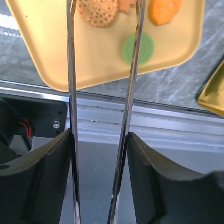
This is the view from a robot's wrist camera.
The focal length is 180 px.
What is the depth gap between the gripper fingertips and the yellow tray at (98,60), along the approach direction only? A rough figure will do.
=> About 14 centimeters
